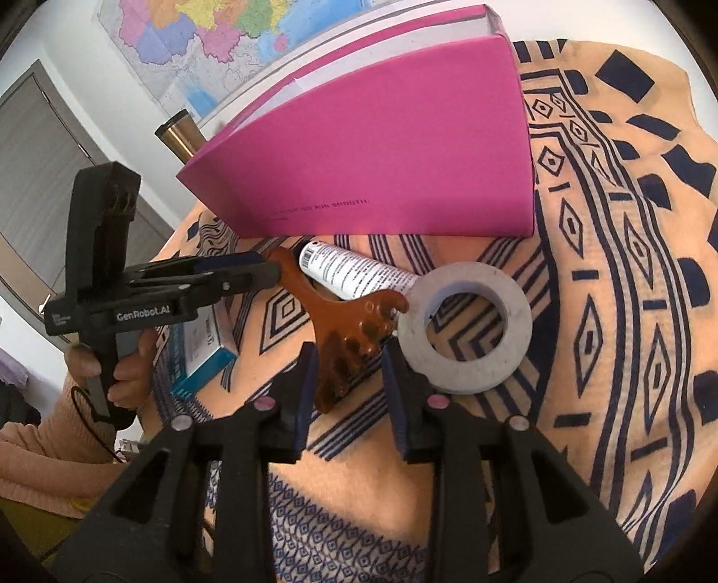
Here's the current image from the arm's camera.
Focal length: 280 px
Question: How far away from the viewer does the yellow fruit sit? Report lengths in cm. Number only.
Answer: not visible

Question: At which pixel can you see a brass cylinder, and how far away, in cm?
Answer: (177, 135), 41.7 centimetres

